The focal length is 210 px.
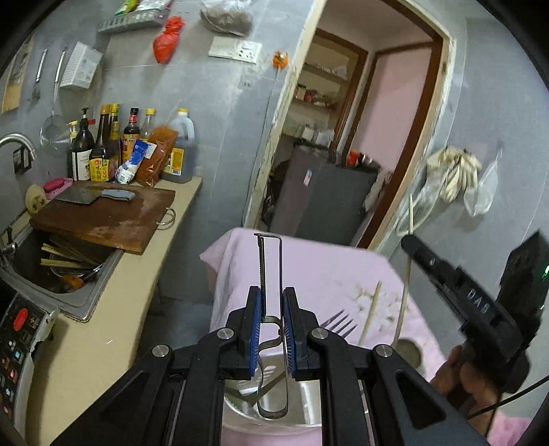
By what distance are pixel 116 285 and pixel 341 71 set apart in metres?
2.320

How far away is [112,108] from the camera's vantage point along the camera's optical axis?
1.591 ft

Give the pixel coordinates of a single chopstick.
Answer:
(371, 312)

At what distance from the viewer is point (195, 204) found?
81.1 centimetres

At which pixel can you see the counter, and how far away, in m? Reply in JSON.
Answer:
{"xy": [113, 302], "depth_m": 0.252}

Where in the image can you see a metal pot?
[240, 408]

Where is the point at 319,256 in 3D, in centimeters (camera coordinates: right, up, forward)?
(12.3, -4.5, 52.9)

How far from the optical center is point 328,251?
0.558 metres

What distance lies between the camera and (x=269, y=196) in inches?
72.93

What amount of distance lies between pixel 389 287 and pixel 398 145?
1139 mm

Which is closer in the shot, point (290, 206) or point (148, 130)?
point (148, 130)

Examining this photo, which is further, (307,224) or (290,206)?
(290,206)

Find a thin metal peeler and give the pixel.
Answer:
[269, 264]

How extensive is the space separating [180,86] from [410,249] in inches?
31.20

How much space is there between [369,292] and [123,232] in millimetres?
571

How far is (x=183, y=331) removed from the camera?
95.9 cm

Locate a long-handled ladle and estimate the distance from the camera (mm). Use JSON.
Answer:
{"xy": [405, 340], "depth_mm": 164}

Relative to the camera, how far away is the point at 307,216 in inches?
52.60

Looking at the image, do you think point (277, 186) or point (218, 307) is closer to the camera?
point (218, 307)

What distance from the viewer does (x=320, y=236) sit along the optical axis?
4.750 feet

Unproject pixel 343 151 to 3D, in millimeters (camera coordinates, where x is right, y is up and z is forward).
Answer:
(708, 858, 1849)

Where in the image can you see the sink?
(65, 268)

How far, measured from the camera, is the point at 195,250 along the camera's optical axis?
0.931 metres
